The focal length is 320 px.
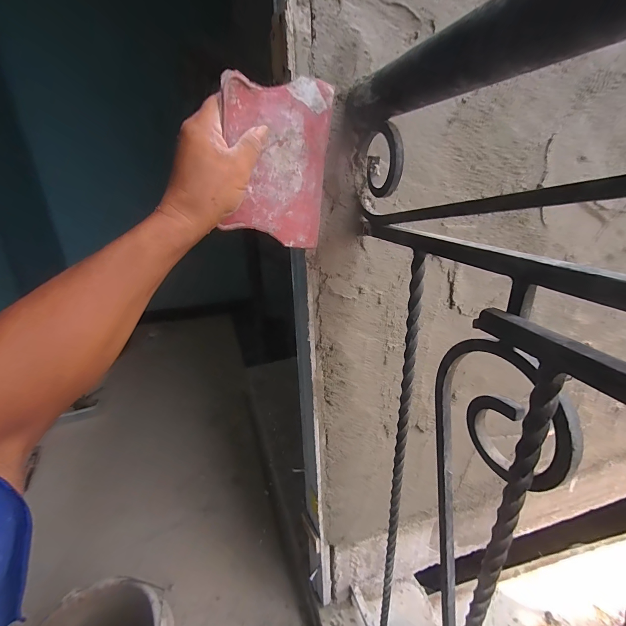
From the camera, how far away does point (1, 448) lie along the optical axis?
211 mm

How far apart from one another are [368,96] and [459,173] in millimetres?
180

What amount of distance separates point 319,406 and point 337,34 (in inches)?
18.41

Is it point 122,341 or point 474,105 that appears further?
point 474,105

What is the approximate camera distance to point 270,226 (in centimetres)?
36.8

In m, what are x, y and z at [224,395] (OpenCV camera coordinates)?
(-0.432, 0.402, 1.554)

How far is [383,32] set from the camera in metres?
0.342

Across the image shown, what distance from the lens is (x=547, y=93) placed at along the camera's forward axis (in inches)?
16.69

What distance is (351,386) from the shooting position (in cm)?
50.4

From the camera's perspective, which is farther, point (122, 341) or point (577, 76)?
point (577, 76)

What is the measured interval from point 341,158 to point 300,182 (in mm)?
60

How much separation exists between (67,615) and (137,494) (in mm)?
415

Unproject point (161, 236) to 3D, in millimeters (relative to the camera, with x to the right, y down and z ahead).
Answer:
(-125, -64, 263)

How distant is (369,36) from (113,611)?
3.479 feet

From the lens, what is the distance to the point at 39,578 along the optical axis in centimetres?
82.9

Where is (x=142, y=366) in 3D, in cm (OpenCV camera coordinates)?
(-92.4, 28.9, 172.7)

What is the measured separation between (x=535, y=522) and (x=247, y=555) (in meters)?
0.775

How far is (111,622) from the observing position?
0.648 meters

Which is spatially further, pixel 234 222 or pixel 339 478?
pixel 339 478

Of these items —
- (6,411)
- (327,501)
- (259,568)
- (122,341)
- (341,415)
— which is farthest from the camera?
(259,568)

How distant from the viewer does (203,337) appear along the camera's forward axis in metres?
1.925

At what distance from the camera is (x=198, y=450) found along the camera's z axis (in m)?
1.216

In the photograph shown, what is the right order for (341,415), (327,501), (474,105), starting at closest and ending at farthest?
1. (474,105)
2. (341,415)
3. (327,501)
